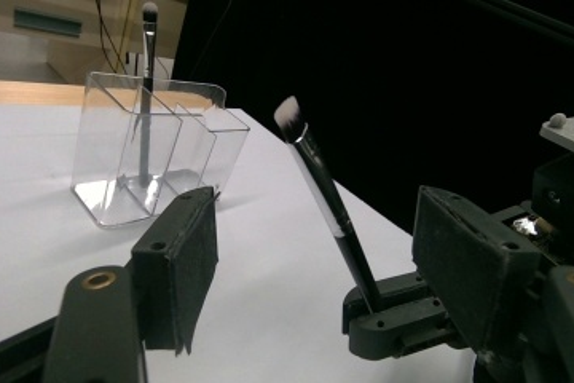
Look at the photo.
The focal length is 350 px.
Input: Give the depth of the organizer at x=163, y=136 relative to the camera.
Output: About 248mm from the camera.
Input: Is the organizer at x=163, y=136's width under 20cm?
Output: yep
